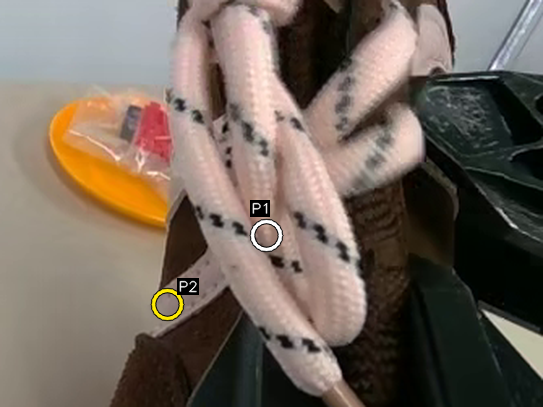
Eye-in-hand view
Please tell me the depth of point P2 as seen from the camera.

roughly 10.8 centimeters

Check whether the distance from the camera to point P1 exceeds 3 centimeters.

yep

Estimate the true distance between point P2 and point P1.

roughly 4.9 centimeters

